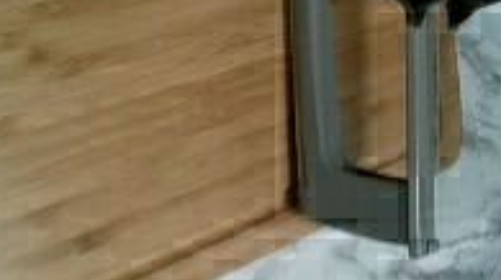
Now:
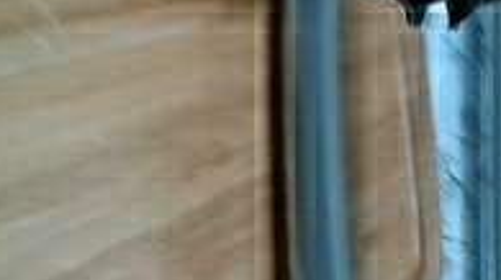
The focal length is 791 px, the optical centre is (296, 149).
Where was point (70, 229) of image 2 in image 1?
[144, 74]
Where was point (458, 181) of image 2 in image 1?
out of view
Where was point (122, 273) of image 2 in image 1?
[177, 102]
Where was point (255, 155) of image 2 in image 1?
[275, 42]
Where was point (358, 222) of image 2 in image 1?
[363, 95]
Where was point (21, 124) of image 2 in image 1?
[115, 16]
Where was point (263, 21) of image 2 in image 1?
out of view
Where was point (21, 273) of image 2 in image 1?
[116, 93]
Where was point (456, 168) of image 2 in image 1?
out of view
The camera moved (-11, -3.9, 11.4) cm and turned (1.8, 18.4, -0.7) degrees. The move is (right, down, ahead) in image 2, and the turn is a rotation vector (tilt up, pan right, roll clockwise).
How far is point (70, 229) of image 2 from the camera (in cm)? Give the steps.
In image 1: (144, 74)
Lens distortion: small
With the camera's turn undone = (144, 74) rotated by (-1.8, -18.4, 0.7) degrees = (-146, 88)
Disparity in x = -146 - 70 = -216 px
Pixels from centre = -146 - 296 = -442 px
Depth = (focal length · move right - pixels from centre · move ahead) / disparity = (791 · (-11) - (-442) · 11.4) / (-216) = (-8701 - (-5038.8)) / (-216) = -3662.2 / (-216) = 17.0 cm
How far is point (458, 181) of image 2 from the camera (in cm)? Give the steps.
In image 1: out of view, so can't triangulate
Depth by eye ≈ 37.6 cm
